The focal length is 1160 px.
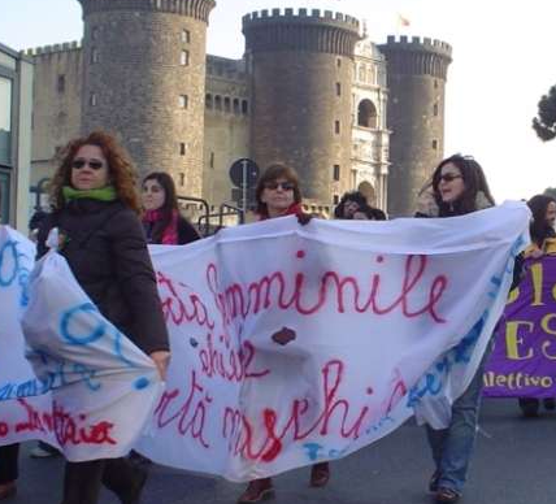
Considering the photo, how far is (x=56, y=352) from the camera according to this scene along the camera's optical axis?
13.6 ft

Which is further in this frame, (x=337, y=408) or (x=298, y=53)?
(x=298, y=53)

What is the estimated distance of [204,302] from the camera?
5.77 metres

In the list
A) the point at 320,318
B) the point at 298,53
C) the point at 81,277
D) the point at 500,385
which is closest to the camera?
the point at 81,277

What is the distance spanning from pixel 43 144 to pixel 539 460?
61.4 metres

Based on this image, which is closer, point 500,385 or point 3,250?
point 3,250

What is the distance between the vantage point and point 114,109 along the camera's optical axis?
2283 inches

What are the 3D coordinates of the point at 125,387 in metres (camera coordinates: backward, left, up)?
(-4.16, 0.54, -0.48)

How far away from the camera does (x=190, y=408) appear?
5.47 meters

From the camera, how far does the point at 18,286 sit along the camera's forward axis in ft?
17.6

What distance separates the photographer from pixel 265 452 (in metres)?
5.03

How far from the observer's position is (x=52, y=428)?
5126 millimetres

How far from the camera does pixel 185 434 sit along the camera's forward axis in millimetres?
5403

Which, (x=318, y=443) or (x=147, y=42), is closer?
(x=318, y=443)

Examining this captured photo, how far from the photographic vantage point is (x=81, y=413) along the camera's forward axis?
4132 mm

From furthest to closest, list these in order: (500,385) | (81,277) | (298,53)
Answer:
(298,53) → (500,385) → (81,277)

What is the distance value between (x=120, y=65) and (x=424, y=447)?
2114 inches

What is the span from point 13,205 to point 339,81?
55.9 meters

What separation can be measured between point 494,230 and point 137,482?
6.55 ft

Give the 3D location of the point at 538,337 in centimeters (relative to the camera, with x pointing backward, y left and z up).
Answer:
(-779, -175, -57)

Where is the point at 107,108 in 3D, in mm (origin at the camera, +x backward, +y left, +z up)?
(-58126, 8502, 7149)

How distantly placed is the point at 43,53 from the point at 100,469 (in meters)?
63.6

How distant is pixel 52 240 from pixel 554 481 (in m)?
2.40
